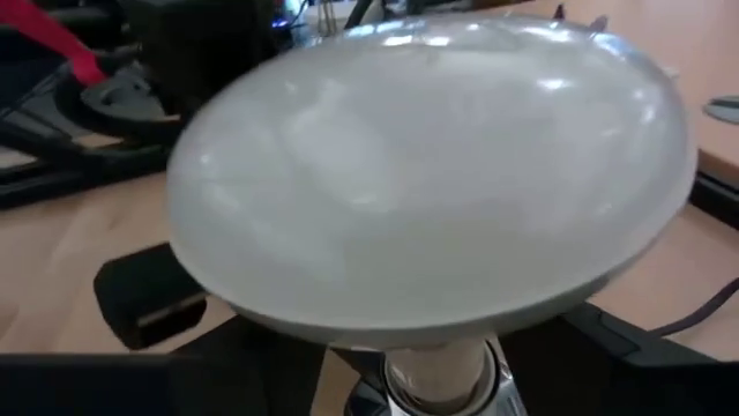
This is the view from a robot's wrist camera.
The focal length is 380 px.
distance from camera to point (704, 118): 39 cm
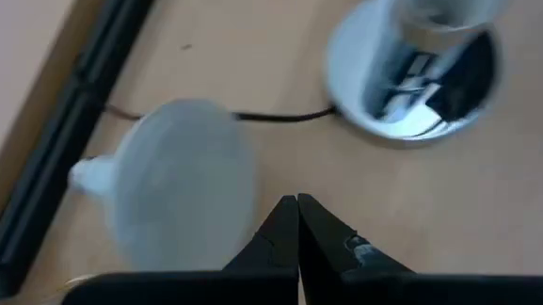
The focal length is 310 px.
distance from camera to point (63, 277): 23 cm
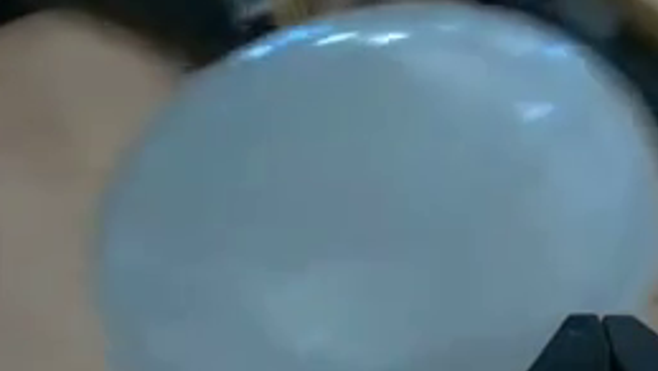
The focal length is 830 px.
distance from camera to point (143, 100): 45 cm
